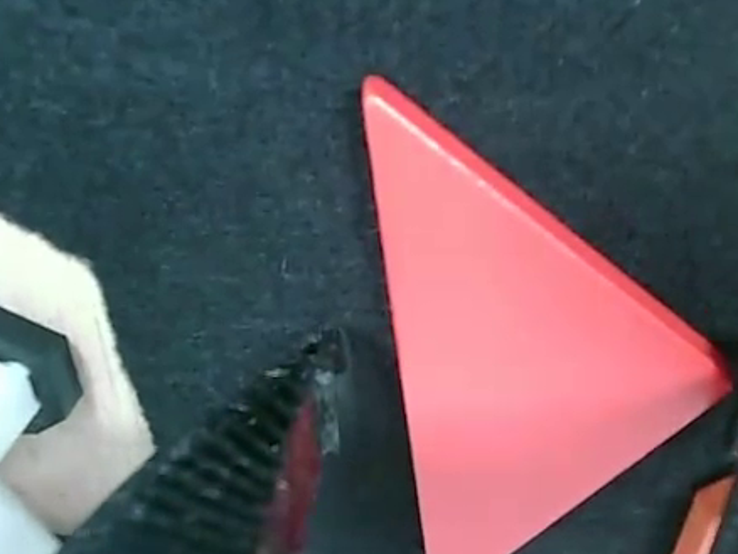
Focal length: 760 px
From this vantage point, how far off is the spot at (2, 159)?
I'd say 10.9 centimeters.
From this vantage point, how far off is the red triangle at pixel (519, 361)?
I'd say 11.7 centimeters.
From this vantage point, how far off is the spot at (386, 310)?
I'd say 11.9 centimeters.
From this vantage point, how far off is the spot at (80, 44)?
I'd say 10.0 centimeters.
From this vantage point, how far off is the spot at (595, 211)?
I'd say 10.8 centimeters.
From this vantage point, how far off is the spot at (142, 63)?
I'd say 10.1 centimeters.
